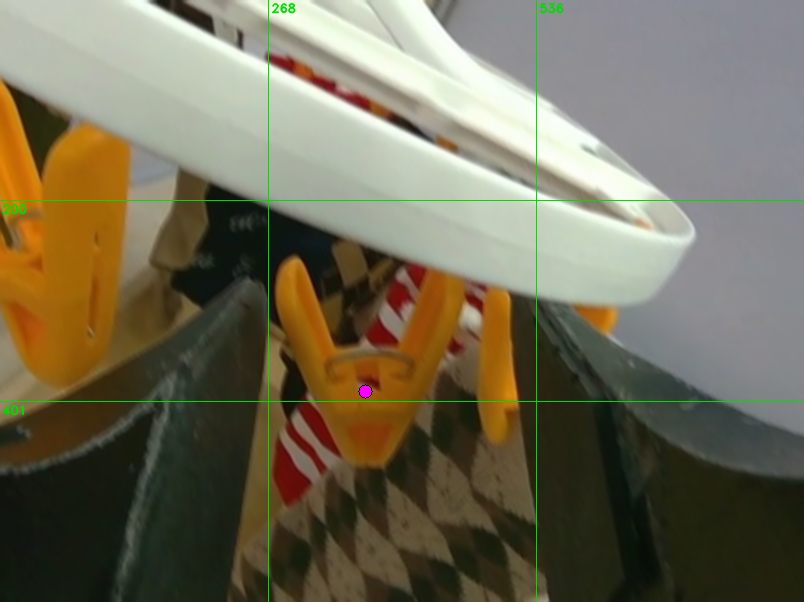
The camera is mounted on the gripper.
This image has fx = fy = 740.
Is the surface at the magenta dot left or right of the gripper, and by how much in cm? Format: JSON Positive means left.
{"left_cm": 0.4}
